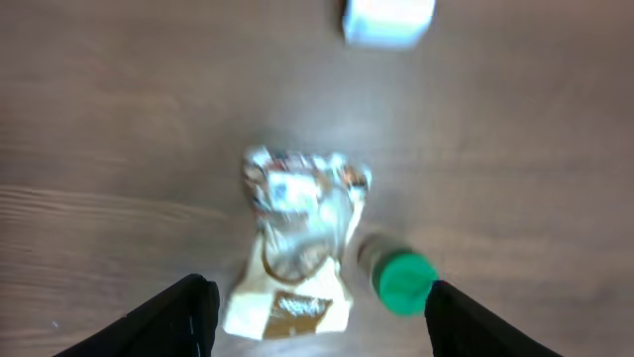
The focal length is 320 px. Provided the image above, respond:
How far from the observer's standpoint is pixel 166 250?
37.8 centimetres

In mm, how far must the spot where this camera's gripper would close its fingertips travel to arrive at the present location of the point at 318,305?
296

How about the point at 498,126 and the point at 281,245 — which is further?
the point at 498,126

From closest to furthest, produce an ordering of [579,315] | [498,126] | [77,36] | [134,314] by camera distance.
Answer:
[134,314], [77,36], [498,126], [579,315]

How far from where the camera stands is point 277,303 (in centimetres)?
36.5

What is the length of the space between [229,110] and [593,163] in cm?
49.6

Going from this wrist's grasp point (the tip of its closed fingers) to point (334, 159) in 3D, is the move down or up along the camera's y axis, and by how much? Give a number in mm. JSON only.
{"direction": "up", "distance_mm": 59}

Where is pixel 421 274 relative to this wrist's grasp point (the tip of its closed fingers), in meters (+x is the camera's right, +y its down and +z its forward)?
(0.107, 0.064, 0.236)

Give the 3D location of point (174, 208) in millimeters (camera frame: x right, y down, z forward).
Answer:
(-168, 34, 376)

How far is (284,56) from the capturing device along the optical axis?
1.249ft

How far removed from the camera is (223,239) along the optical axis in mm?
385

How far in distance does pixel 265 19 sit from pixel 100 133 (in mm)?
229

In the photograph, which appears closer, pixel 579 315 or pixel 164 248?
pixel 164 248

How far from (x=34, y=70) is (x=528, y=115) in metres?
0.60

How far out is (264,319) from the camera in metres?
0.36

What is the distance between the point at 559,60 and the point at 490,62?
10.0 centimetres

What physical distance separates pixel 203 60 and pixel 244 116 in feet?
0.26

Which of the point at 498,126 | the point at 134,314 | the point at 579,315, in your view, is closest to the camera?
the point at 134,314

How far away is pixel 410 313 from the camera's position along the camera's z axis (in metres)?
0.33

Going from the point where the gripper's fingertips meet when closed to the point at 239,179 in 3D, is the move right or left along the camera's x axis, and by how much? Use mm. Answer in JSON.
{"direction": "left", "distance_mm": 93}

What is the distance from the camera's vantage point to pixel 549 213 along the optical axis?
43.9cm

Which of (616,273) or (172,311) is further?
(616,273)

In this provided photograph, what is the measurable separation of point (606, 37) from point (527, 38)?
11.7 centimetres

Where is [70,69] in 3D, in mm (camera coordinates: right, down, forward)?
(-274, -121, 352)

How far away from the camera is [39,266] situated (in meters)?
0.36

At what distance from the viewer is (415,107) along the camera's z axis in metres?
0.41

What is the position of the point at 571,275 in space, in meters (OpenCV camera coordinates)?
(0.358, 0.135, 0.450)
